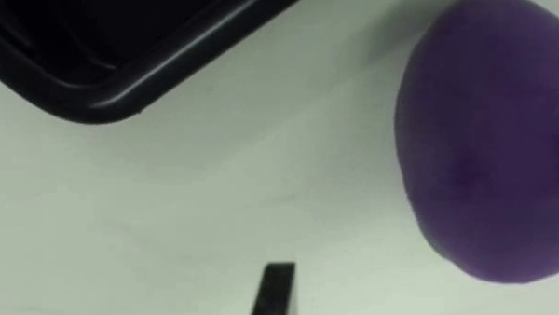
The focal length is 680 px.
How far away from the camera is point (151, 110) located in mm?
268

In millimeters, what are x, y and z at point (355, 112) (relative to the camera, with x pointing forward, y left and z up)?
(249, -28, 16)

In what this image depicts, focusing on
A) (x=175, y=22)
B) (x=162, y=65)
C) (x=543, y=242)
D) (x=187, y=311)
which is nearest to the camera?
(x=543, y=242)

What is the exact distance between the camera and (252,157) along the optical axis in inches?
10.33

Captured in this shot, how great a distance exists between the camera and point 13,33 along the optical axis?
0.25m

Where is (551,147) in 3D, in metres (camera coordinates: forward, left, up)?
(0.178, -0.073, 0.003)

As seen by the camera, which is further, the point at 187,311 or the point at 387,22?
the point at 187,311

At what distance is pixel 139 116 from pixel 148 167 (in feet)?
0.07

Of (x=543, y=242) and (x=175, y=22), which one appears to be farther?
(x=175, y=22)

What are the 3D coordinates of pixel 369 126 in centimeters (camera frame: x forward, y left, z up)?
(24.9, -3.3, 1.1)

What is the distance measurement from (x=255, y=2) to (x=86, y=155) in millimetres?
102

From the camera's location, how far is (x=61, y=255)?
0.29 meters

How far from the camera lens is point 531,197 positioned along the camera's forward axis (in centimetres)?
18.0

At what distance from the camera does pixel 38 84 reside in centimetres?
24.6

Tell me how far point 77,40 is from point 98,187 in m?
0.06

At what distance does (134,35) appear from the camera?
0.870 feet

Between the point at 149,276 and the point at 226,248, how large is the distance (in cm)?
3.7

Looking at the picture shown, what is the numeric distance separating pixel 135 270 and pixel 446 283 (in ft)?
0.42

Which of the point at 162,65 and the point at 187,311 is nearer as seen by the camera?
the point at 162,65

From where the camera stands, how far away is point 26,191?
0.950ft

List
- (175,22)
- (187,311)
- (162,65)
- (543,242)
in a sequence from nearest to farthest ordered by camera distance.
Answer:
1. (543,242)
2. (162,65)
3. (175,22)
4. (187,311)

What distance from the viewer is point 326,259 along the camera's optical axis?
265 mm

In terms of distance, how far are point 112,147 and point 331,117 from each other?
0.09 m
